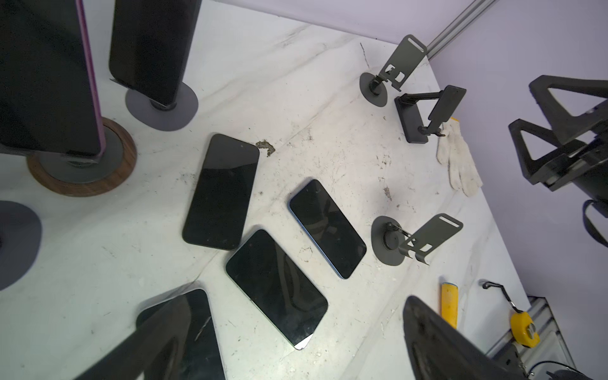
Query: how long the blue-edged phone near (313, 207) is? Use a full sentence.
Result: Taking its longest dimension, the blue-edged phone near (313, 207) measures about 0.145 metres.
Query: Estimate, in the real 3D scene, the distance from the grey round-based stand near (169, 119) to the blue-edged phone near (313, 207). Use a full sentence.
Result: Measured in 3D, the distance from the grey round-based stand near (169, 119) to the blue-edged phone near (313, 207) is 0.238 metres.
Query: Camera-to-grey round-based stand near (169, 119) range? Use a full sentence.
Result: The range from the camera to the grey round-based stand near (169, 119) is 0.298 metres.
